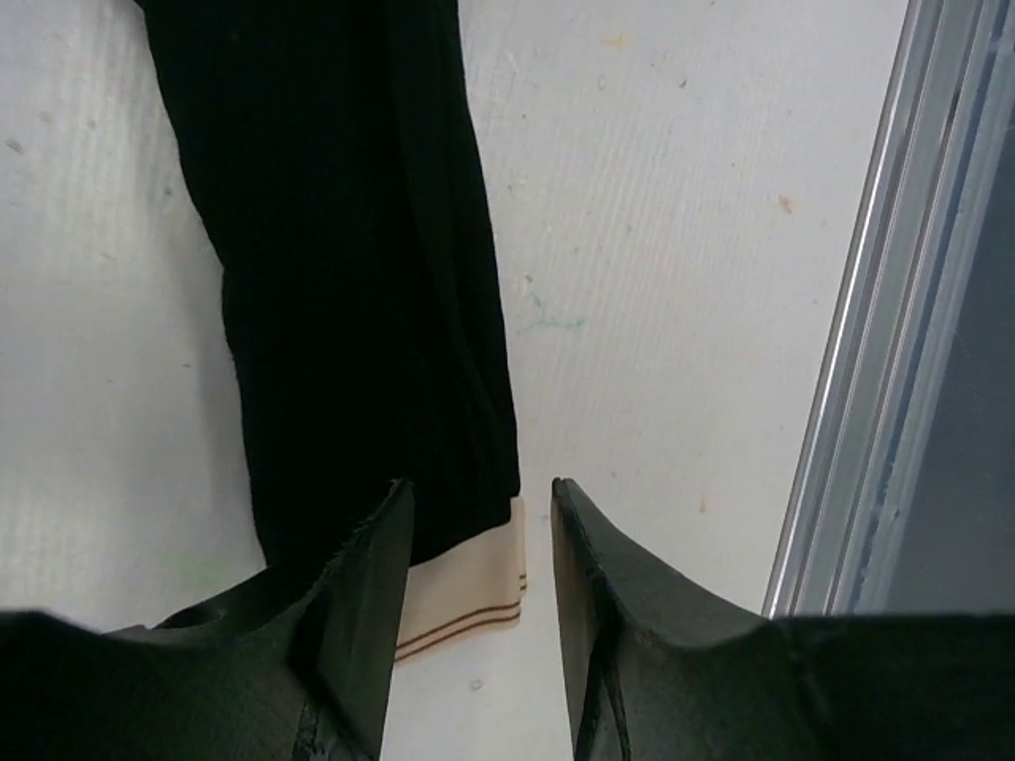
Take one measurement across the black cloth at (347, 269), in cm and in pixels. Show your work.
Physical size: about 7.3 cm
Endpoints: (222, 290), (491, 247)
Apparent size = sqrt((491 - 222)^2 + (290 - 247)^2) = 272 px
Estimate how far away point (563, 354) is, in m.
0.218
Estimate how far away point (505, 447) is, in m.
0.182
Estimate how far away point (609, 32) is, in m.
0.207
